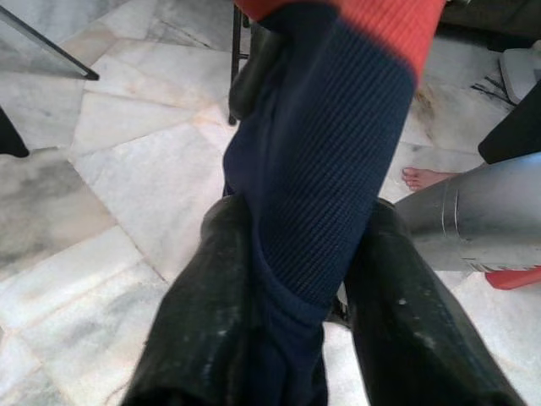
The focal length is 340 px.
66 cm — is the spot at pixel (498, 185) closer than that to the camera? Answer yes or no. Yes.
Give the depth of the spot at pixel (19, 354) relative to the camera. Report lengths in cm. Approx. 69.5 cm.
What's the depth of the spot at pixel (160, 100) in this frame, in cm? Approx. 100.3 cm.
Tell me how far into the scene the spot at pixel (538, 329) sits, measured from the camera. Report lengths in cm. Approx. 85.8 cm.
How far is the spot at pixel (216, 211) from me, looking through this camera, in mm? Approx. 80 mm.
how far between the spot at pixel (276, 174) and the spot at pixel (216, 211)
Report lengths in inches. Approx. 0.9 in.
